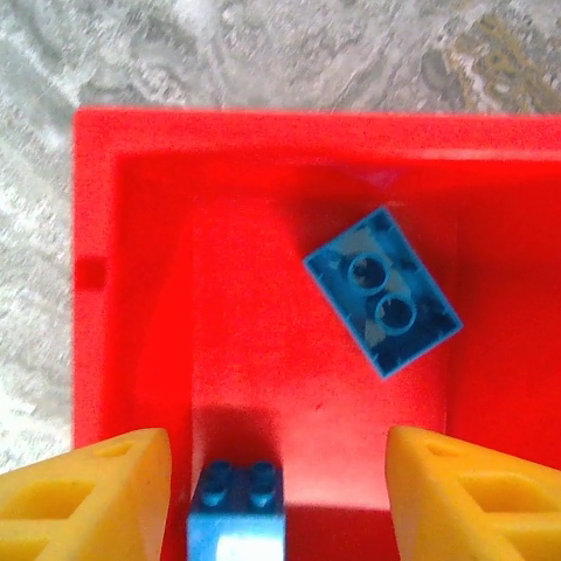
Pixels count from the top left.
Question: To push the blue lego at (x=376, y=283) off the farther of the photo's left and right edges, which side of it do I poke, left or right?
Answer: right

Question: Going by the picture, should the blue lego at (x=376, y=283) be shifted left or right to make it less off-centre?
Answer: left

